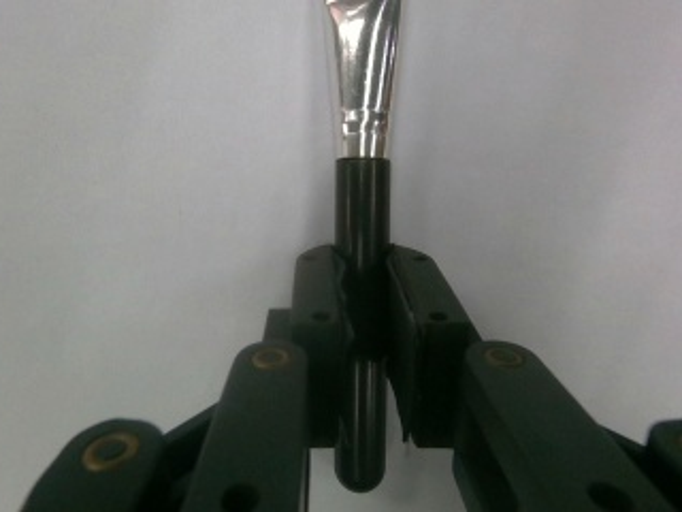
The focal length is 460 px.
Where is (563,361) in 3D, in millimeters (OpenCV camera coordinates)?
(54, 26, 115)

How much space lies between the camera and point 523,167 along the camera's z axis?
108 mm

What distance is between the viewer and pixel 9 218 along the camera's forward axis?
0.100 m

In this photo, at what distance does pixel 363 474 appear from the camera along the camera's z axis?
0.299 ft

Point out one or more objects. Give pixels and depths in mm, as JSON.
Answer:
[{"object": "silver ferrule", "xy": [365, 86], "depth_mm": 88}]

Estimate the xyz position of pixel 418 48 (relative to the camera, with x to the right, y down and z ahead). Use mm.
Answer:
(17, -46, 103)

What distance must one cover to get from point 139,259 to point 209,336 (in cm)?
2.4

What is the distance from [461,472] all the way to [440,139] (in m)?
0.069

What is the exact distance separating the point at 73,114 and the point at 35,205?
0.073ft

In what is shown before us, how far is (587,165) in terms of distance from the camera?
0.110 metres

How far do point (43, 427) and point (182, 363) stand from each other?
3.7 centimetres

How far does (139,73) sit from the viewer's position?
99 millimetres

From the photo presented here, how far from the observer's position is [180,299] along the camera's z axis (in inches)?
4.14

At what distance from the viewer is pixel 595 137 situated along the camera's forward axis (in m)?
0.109

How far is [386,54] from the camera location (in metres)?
0.088

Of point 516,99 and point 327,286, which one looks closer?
point 327,286

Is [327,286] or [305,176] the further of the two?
[305,176]
